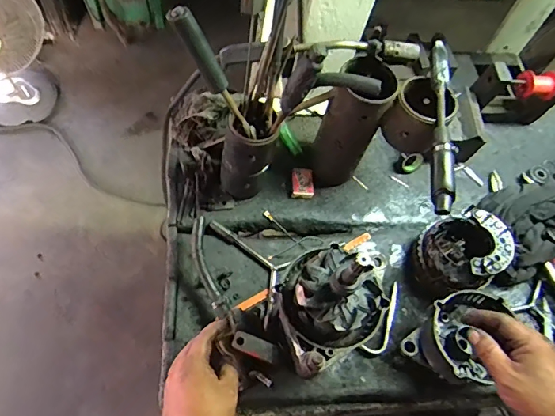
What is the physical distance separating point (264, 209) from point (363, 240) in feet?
0.611

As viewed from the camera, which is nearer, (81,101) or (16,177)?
(16,177)

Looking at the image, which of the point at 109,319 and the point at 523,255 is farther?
the point at 109,319

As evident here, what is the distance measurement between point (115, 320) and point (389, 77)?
1240mm

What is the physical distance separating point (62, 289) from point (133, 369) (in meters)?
0.399

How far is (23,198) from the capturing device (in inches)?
67.93

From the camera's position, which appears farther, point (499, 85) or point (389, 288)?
point (499, 85)

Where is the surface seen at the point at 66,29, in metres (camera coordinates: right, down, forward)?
(-1.008, -0.854, 2.080)

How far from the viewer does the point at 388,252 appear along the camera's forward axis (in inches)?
31.76

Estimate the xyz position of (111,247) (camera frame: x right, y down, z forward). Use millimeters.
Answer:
(-625, 147, 1639)

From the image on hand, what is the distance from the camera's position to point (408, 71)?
4.115 feet

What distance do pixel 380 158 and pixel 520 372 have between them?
498mm

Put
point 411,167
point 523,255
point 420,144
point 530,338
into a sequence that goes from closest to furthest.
point 530,338, point 420,144, point 523,255, point 411,167

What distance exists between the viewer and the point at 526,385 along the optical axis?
0.483 m

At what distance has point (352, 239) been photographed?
0.804 metres

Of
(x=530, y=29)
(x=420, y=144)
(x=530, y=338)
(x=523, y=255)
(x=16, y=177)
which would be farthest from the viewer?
(x=16, y=177)

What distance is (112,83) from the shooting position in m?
2.022

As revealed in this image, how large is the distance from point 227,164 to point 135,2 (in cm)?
164.4

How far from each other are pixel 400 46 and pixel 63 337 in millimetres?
1362

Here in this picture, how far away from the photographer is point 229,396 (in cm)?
52.4

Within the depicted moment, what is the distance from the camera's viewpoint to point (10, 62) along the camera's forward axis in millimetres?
1576

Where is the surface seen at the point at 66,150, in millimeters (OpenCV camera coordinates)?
(-898, -244, 1846)

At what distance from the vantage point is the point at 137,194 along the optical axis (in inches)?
68.67
